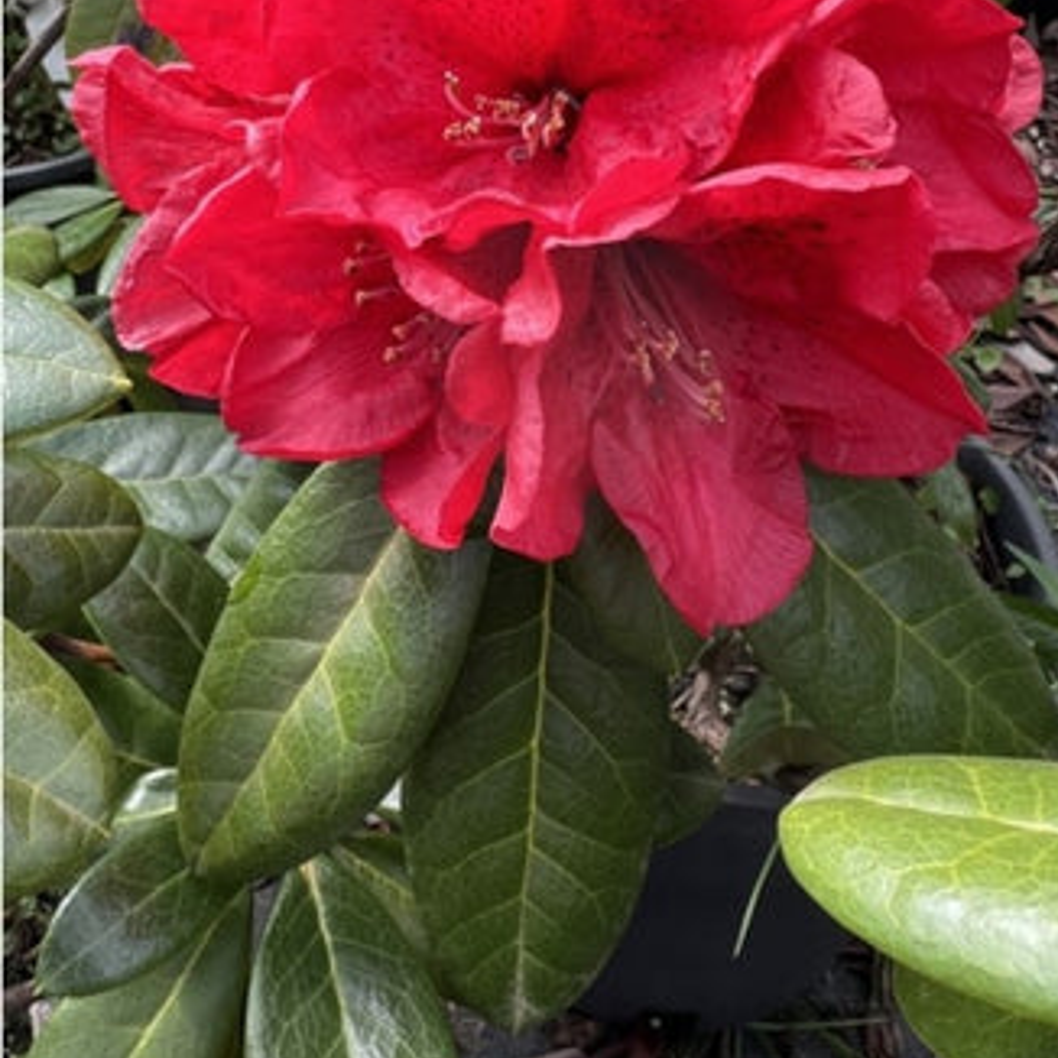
object width the green leaf located at (533, 799) = 4.9 cm
less depth (the green leaf located at (533, 799) vs the red rhododendron flower located at (576, 141)) = the red rhododendron flower
